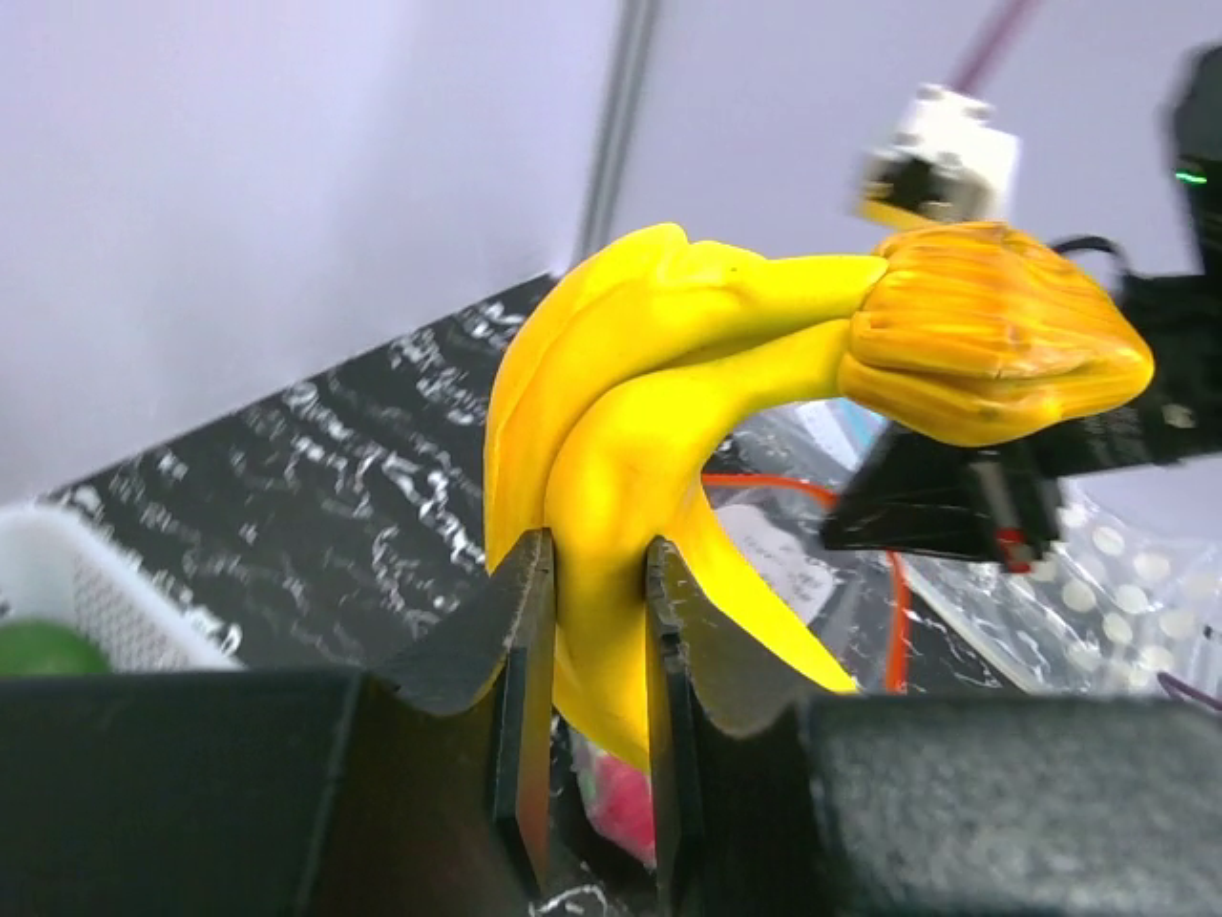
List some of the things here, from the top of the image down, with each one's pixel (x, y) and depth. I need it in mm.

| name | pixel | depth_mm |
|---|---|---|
| white plastic basket | [56, 566] | 448 |
| clear plastic bag | [1117, 606] | 685 |
| green round fruit | [27, 646] | 413 |
| pink object | [615, 795] | 434 |

